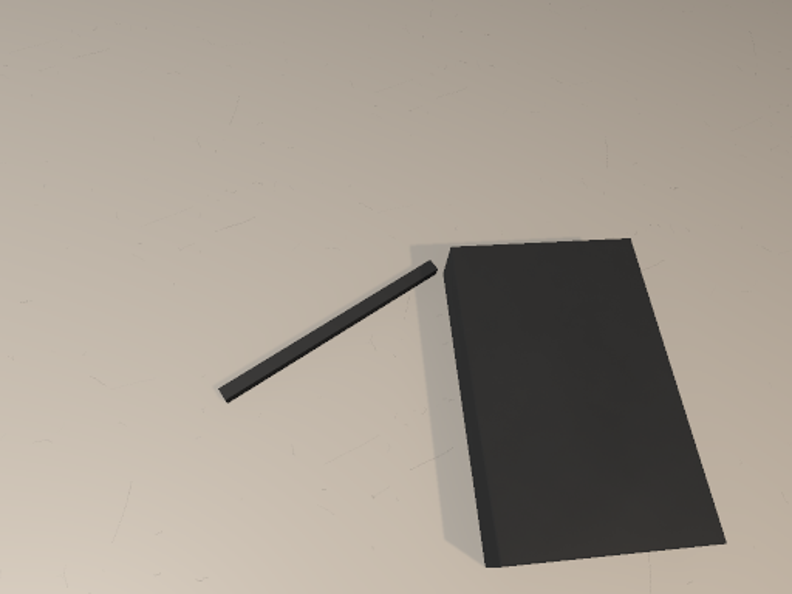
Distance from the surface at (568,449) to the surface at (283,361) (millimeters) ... 169
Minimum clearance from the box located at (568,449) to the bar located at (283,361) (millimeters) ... 4
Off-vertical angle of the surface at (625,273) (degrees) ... 90
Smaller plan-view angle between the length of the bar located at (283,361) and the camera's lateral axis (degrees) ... 36
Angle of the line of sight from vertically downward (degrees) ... 26
